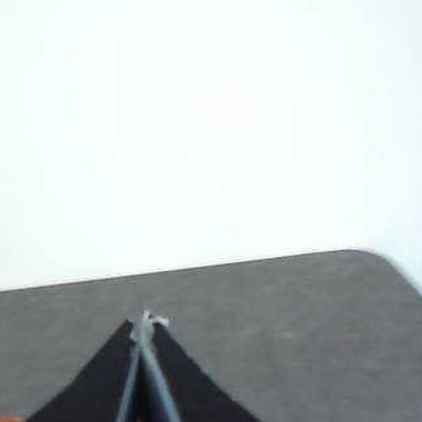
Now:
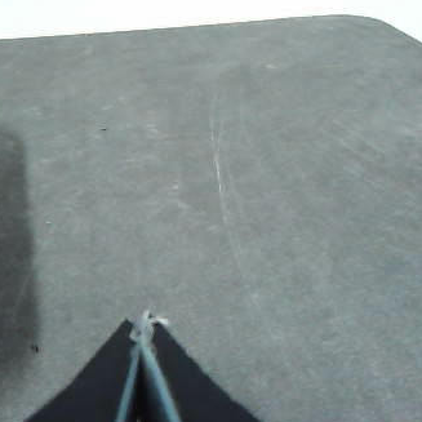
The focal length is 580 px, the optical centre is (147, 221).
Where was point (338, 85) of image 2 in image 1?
[362, 366]
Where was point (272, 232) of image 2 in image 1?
out of view
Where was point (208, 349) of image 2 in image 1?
out of view
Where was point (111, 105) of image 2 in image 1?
hidden
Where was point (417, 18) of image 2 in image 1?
out of view
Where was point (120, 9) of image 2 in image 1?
[162, 255]
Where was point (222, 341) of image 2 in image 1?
out of view
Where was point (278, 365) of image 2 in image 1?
out of view
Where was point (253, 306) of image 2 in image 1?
out of view
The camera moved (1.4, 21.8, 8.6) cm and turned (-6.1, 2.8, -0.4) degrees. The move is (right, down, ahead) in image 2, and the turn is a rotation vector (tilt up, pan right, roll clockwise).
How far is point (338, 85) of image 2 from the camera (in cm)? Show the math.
Match in image 1: (362, 366)
Lens distortion: small
Without the rotation = (362, 366) rotated by (6.1, -2.8, 0.4) degrees = (326, 301)
Disparity in y = 301 - 85 = 216 px
Pixels from centre = 301 - 221 = 80 px
Depth = (focal length · move down - pixels from centre · move ahead) / disparity = (580 · 21.8 - 80 · 8.6) / 216 = (12644 - 688) / 216 = 11956 / 216 = 55.4 cm
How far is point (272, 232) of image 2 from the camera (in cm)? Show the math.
Match in image 1: out of view, so can't triangulate
Estimated depth ≈ 36.3 cm
